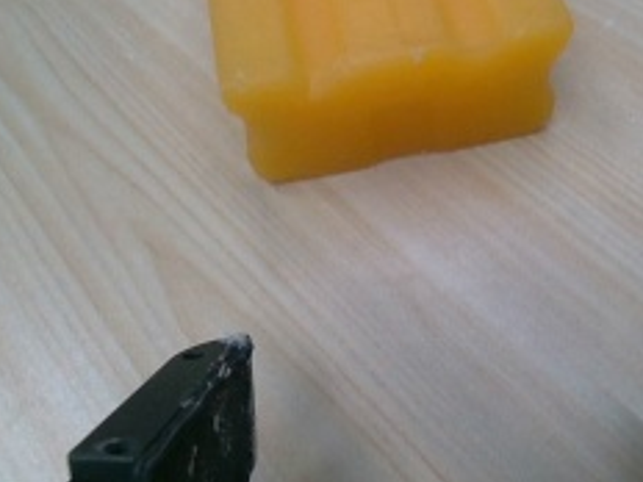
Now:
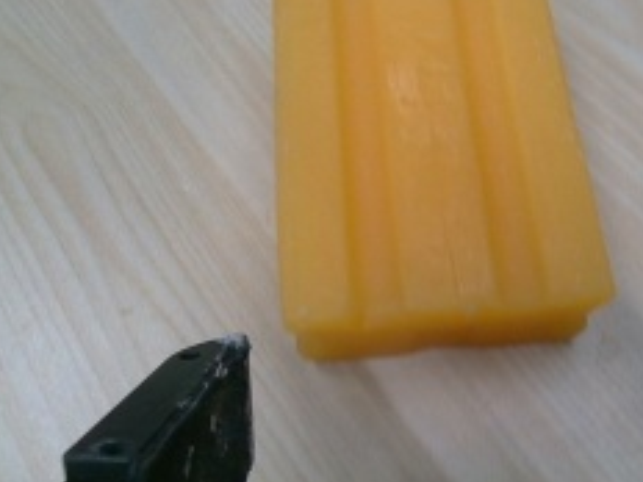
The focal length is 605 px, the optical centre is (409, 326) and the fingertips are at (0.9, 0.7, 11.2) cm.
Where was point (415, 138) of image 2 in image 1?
out of view
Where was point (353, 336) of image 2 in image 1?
[301, 115]
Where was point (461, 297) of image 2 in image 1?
[405, 36]
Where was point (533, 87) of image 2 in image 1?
out of view
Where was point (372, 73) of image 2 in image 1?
out of view
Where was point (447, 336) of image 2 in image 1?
[406, 123]
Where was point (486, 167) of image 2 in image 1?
out of view
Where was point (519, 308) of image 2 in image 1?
[472, 53]
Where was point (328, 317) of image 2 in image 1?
[268, 78]
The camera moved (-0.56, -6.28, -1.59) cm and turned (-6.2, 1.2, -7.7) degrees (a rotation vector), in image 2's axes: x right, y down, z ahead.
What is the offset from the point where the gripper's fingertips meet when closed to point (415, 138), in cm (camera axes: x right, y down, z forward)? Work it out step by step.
Match in image 1: out of view, so can't triangulate
Depth ≈ 14.5 cm
Right of the camera = (x − centre x) × depth / focal length = (415 − 409) × 14.5 / 605 = 0.1 cm
Down from the camera = (y − centre y) × depth / focal length = (138 − 326) × 14.5 / 605 = -4.5 cm
From the fingertips = (right, down, depth) − fingertips = (0.1, -4.5, 14.5) − (0.9, 0.7, 11.2) = (-0.8, -5.2, 3.3) cm
Would the fingertips close on that exact spot? no
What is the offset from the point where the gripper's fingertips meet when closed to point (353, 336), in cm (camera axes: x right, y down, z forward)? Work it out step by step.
Match in image 1: (301, 115)
Lens distortion: small
Without the rotation = (301, 115) rotated by (6.2, -1.2, 7.7) degrees = (318, 23)
Disparity in y = 23 − 336 = -313 px
Pixels from centre = 23 − 326 = -303 px
Depth = (focal length × move down − pixels from centre × move ahead) / disparity = (605 × (-6.28) − (-303) × (-1.59)) / (-313) = (-3799.4 − 481.77) / (-313) = -4281.17 / (-313) = 13.7 cm
Right of the camera = (x − centre x) × depth / focal length = (353 − 409) × 13.7 / 605 = -1.3 cm
Down from the camera = (y − centre y) × depth / focal length = (336 − 326) × 13.7 / 605 = 0.2 cm
From the fingertips = (right, down, depth) − fingertips = (-1.3, 0.2, 13.7) − (0.9, 0.7, 11.2) = (-2.2, -0.5, 2.5) cm
Would the fingertips close on that exact spot? no
